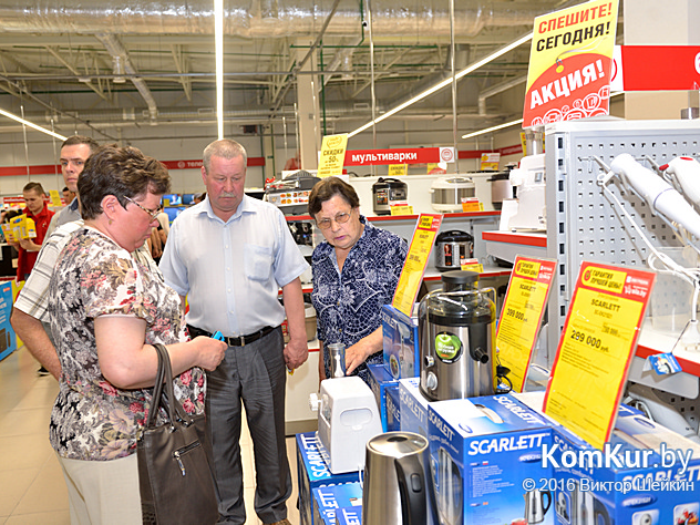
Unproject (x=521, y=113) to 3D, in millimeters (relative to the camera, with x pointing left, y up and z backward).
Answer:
(-5708, 4975, -18622)

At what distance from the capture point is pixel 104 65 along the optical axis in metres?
15.7

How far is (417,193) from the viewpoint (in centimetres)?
545

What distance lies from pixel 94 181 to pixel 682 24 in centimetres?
456

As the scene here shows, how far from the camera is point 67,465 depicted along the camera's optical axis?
1673mm

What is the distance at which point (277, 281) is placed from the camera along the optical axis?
3085mm

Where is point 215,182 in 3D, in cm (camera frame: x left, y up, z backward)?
(68, 41, -277)

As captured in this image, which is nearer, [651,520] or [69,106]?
[651,520]

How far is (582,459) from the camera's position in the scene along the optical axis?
102cm

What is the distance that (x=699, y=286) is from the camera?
119 cm

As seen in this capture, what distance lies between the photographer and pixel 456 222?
16.8ft

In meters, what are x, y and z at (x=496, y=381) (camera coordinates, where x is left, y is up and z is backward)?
(-0.37, -0.30, -1.42)

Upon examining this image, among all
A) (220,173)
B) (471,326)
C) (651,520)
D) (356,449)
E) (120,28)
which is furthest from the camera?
(120,28)

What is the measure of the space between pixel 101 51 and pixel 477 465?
50.0 feet

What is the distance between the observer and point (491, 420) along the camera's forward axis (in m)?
1.13

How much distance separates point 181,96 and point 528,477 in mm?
20946

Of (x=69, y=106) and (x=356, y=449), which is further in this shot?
(x=69, y=106)

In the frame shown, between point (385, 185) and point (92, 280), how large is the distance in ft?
11.6

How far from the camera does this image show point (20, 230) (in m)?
6.49

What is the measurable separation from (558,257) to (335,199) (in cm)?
124

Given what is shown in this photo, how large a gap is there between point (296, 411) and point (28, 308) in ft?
8.81

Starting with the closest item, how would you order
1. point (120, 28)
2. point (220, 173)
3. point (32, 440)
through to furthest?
point (220, 173) → point (32, 440) → point (120, 28)

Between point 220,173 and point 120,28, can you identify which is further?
point 120,28
